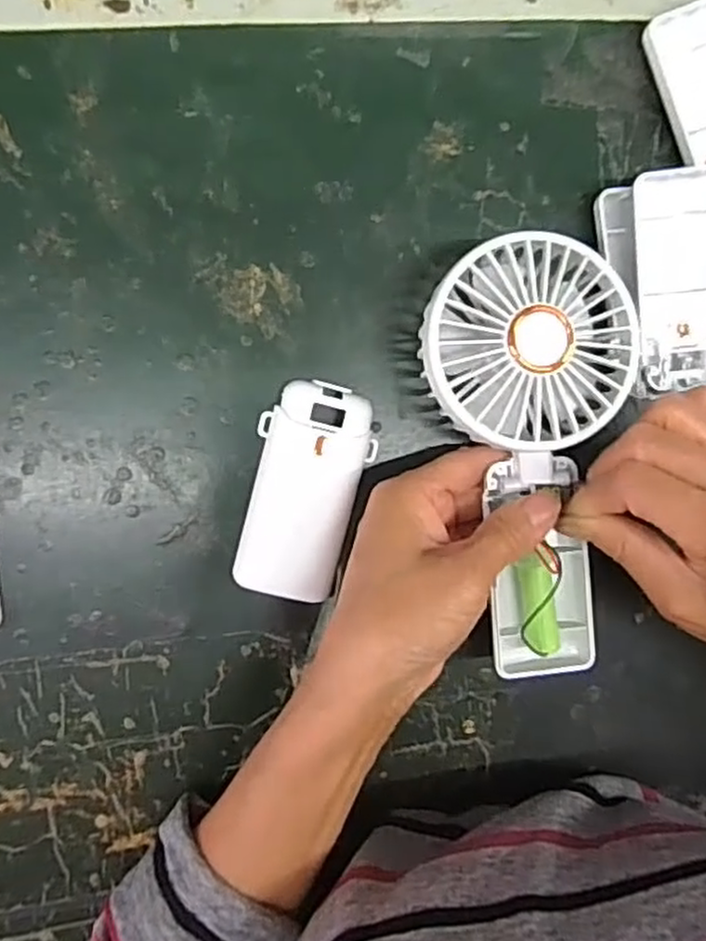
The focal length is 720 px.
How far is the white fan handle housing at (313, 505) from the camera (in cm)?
31.3
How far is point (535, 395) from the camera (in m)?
0.289
